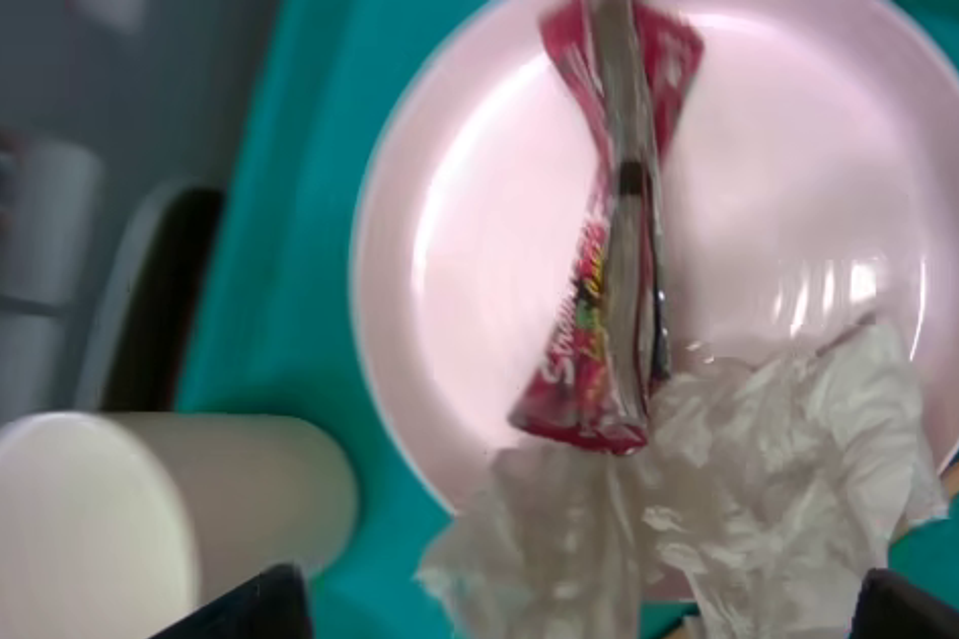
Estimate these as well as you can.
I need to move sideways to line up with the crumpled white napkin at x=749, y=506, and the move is 4.5 cm right.
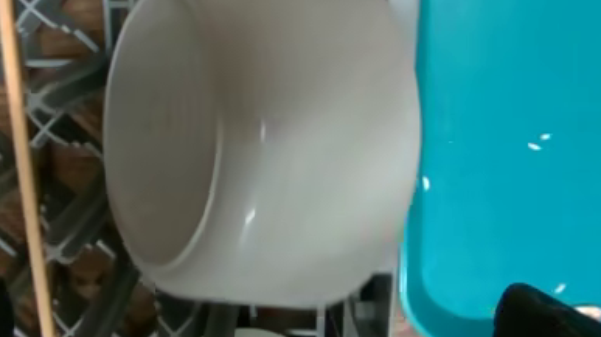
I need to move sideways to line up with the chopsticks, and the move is 10.6 cm left.
